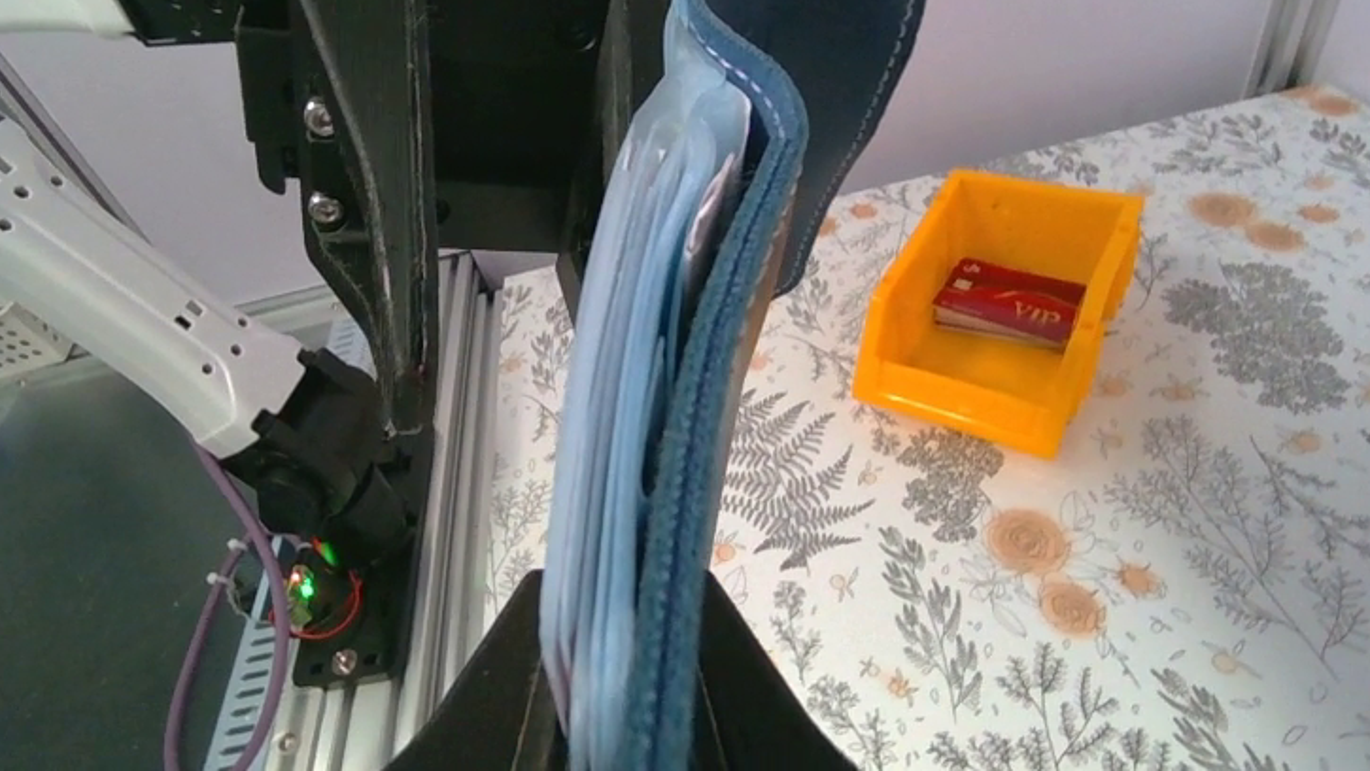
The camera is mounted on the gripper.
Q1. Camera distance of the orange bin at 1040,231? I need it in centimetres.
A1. ~54.2 centimetres.

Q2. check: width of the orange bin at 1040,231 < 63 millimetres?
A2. No.

